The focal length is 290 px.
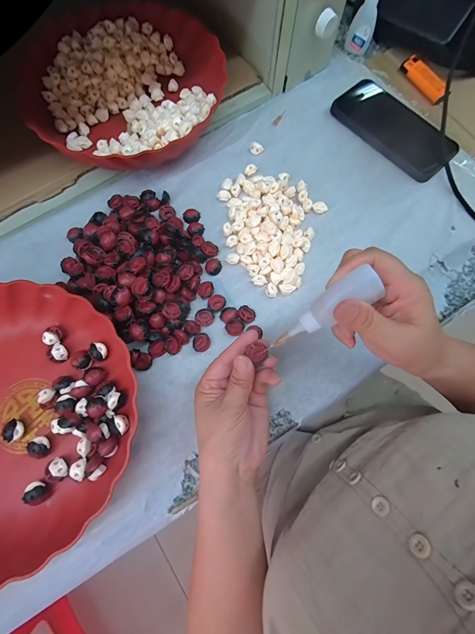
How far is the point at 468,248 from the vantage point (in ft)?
1.155

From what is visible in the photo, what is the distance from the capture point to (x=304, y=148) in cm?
39.0

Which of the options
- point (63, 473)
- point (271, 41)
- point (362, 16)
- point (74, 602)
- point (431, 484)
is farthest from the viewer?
point (74, 602)

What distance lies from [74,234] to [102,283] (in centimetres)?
10.2

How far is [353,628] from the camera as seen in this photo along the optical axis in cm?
15.9

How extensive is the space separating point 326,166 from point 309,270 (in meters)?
0.154

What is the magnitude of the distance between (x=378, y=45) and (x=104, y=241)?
51.6cm

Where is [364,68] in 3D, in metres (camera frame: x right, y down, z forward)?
(0.188, -0.368, 0.432)

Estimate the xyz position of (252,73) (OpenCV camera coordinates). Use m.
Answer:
(0.021, -0.344, 0.411)

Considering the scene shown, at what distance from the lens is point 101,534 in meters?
0.258

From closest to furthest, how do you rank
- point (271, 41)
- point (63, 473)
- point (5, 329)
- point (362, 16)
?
point (63, 473), point (5, 329), point (271, 41), point (362, 16)

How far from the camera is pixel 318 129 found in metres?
0.395

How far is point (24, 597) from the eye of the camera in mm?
246

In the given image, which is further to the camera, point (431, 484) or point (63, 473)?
point (63, 473)

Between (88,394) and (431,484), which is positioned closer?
(431,484)

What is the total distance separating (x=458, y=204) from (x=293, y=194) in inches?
8.05

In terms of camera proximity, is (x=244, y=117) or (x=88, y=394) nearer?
(x=88, y=394)

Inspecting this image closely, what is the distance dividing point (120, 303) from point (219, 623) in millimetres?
282

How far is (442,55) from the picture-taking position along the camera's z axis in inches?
16.57

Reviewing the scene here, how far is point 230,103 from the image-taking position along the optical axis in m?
0.401

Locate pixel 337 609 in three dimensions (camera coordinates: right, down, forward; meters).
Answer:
(0.059, 0.174, 0.169)

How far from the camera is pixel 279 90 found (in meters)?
0.417

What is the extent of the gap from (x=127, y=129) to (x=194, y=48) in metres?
0.141
